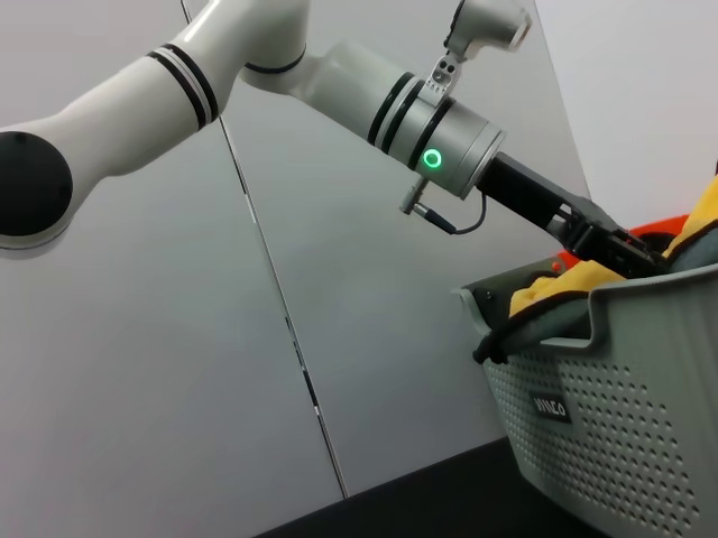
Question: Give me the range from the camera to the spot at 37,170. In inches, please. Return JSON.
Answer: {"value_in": 14.6}

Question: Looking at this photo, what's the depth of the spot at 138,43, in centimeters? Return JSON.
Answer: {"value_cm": 71.5}

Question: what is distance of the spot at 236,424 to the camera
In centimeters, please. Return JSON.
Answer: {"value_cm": 72.1}

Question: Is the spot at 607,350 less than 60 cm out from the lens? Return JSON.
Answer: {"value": true}

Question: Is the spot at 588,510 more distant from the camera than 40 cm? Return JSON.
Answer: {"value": true}

